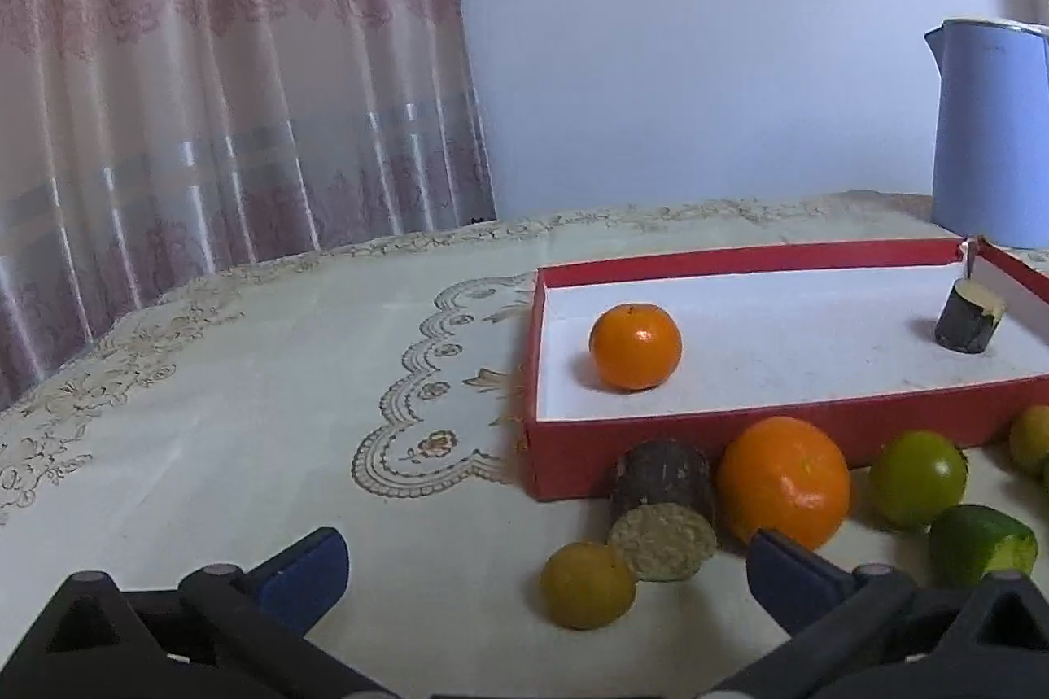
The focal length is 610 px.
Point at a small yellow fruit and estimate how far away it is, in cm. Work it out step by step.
Pixel: (586, 583)
Endpoints: (544, 598), (632, 570)
Apparent size = √((632 - 544)² + (598 - 570)²) = 92 px
Real size ≈ 2.6 cm
Distance from the camera = focal length · real size / apparent size = 610 · 2.6 / 92 = 17.2 cm
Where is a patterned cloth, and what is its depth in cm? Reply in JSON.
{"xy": [242, 415], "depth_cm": 31.4}
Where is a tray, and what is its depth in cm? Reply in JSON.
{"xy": [820, 334], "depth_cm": 31.6}
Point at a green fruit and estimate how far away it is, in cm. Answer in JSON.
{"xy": [920, 470], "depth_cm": 17.0}
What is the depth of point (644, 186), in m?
1.216
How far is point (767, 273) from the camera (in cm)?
36.3
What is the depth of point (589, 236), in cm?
55.7
